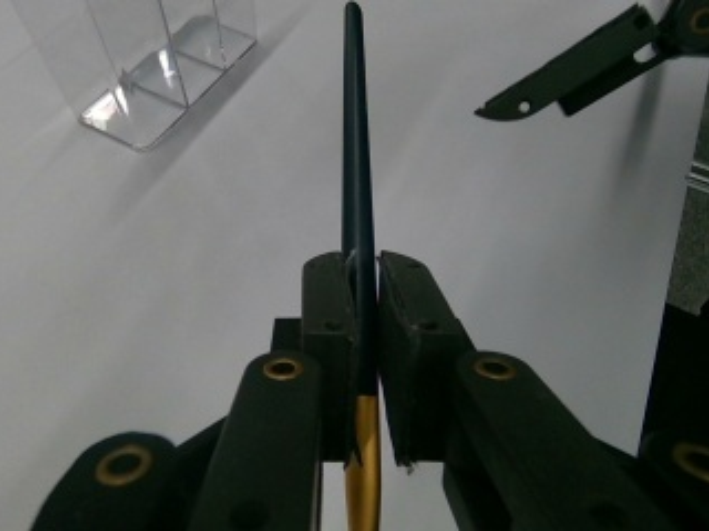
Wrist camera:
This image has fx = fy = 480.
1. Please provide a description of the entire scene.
A black two-fingered gripper holds a slim, dark stick with a gold-coloured section above a plain, pale surface. A clear plastic container with compartments stands at the upper left, and part of another black mechanical device extends into view at the upper right. A darker area is visible beyond the pale surface along the right edge.
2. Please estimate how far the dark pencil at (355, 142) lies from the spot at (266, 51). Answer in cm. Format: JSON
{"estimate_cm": 26.8}
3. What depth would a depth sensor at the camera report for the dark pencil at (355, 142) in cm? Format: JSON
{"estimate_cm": 10.1}
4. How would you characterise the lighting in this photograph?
The lighting is rather dim, with soft shadows on the pale surface.
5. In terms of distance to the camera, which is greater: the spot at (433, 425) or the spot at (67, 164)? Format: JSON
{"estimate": "spot at (67, 164)"}
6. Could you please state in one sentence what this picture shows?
The picture shows a black gripper grasping a thin dark and gold stick over a pale surface, with a clear compartmented container and part of another black device nearby.
